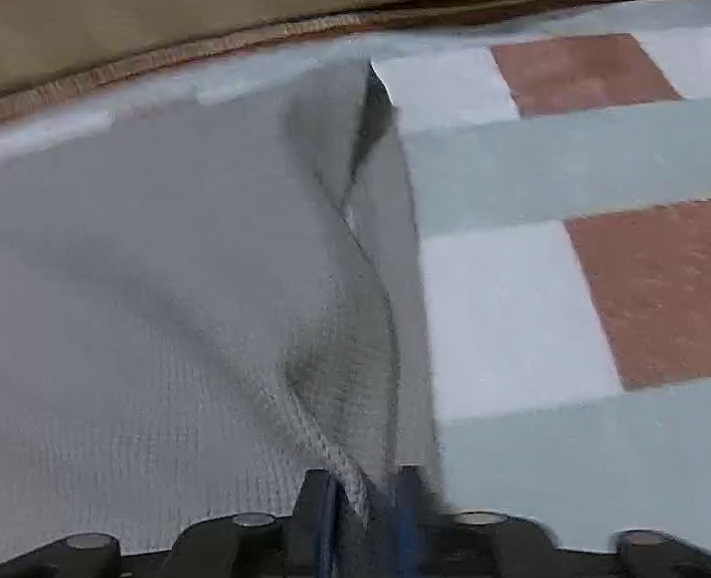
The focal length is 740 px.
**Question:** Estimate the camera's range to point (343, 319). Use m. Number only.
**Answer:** 0.209

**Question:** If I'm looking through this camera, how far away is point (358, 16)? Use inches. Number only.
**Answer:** 14.5

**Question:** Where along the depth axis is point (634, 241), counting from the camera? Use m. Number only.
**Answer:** 0.221

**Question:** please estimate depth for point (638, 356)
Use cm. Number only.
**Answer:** 18.9

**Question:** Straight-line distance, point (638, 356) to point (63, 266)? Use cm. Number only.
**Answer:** 18.6

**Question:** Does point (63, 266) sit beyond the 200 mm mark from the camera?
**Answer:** Yes

